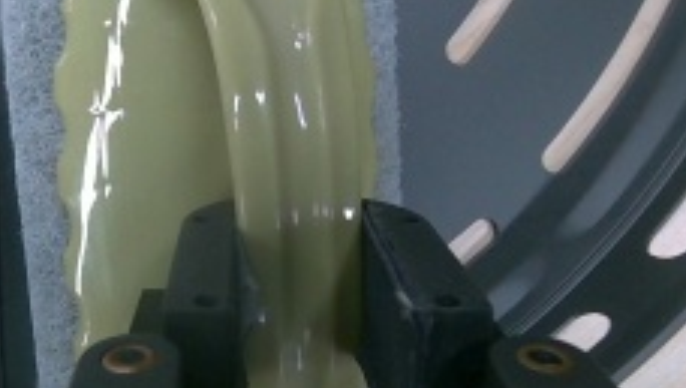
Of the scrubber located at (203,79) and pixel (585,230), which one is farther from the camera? Checking pixel (585,230) against the scrubber located at (203,79), the farther from the camera turns out to be pixel (585,230).
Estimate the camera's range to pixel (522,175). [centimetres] The camera depth at pixel (522,175) is 18.8 centimeters.
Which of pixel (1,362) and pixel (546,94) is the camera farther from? When pixel (1,362) and pixel (546,94) are compared by camera distance, the farther is pixel (546,94).
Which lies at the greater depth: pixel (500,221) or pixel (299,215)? Between pixel (299,215) and pixel (500,221), the one that lies farther from the camera is pixel (500,221).
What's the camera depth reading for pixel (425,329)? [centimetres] The photo places pixel (425,329) at a depth of 7.7 centimeters.
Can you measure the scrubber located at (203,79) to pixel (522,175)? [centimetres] The distance separating the scrubber located at (203,79) and pixel (522,175) is roughly 11.5 centimeters.
